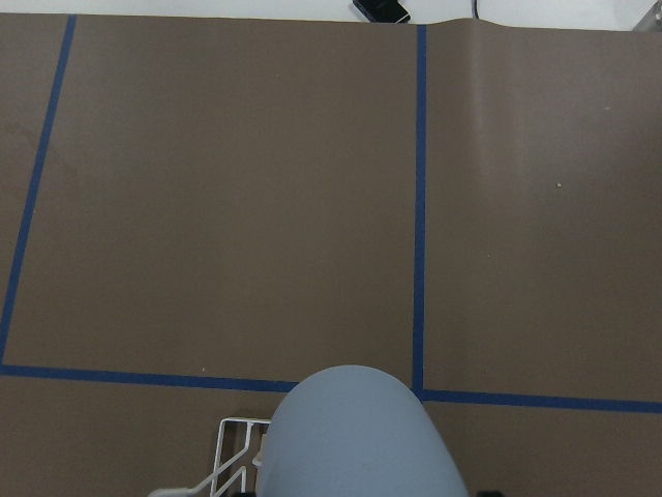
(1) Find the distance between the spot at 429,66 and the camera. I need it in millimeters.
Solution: Approximately 514 millimeters.
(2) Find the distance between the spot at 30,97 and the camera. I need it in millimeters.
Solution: Approximately 516 millimeters.
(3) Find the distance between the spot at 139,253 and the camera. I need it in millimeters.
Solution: Approximately 474 millimeters.
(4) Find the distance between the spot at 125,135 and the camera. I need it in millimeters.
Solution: Approximately 504 millimeters.
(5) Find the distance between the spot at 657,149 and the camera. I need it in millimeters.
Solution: Approximately 487 millimeters.
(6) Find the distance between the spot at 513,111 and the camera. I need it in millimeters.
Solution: Approximately 500 millimeters.
